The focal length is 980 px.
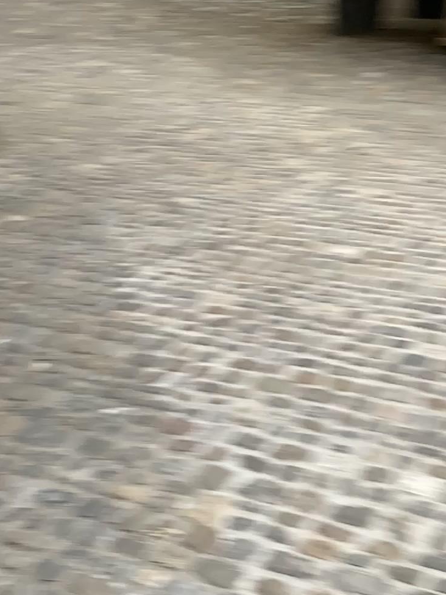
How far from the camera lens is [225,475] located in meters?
2.60

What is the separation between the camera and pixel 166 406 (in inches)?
116

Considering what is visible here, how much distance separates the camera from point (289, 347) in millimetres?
3270

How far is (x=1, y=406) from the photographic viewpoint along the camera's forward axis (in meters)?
3.00

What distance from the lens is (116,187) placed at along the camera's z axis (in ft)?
15.9

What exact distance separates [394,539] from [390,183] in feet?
9.11

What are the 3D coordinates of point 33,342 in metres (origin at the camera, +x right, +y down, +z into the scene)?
(-0.66, 0.16, 3.39)

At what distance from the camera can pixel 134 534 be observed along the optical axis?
7.81 feet

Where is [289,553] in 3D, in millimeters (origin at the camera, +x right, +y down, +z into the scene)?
(156, 603, 2305)

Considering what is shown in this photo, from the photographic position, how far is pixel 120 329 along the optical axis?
3449 mm

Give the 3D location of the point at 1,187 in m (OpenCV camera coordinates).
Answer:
(-1.12, -0.56, 4.91)

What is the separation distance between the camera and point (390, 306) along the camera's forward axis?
11.6 ft

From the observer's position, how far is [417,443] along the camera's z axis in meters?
2.73
